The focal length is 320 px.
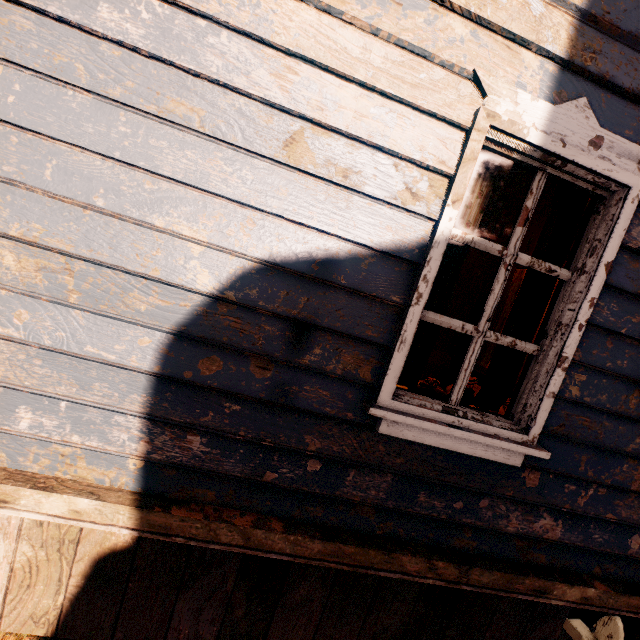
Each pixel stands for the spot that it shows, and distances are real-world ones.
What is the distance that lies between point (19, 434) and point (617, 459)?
316cm

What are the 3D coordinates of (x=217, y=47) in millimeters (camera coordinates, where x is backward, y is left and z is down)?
(-1298, 416, -1105)

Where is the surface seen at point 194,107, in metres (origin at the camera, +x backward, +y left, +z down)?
(-1.32, 0.52, -0.88)

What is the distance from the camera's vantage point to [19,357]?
4.59 feet

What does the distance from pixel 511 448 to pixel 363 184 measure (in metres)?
1.52

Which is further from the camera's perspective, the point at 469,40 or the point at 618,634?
the point at 618,634

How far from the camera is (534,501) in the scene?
6.07ft

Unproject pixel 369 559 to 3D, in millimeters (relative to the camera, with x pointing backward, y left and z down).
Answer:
(-1667, -258, 1248)

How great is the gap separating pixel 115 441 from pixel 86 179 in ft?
3.82

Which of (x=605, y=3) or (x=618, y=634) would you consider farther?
(x=618, y=634)

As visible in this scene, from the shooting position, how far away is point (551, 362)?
5.62ft

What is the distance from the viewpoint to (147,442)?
1.53 m

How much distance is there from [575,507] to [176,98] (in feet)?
9.74

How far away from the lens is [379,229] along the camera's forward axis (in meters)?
1.49

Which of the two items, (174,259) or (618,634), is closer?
(174,259)

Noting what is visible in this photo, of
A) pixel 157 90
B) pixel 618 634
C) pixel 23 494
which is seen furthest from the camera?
pixel 618 634

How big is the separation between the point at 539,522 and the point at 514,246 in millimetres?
1622

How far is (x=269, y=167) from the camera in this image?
140 cm

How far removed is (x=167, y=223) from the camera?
137 cm

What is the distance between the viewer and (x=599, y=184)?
5.24 feet

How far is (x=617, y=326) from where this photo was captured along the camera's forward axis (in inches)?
68.0

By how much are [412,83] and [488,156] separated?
0.57 metres

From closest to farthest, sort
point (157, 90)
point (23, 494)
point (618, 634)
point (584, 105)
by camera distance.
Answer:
point (157, 90) → point (23, 494) → point (584, 105) → point (618, 634)
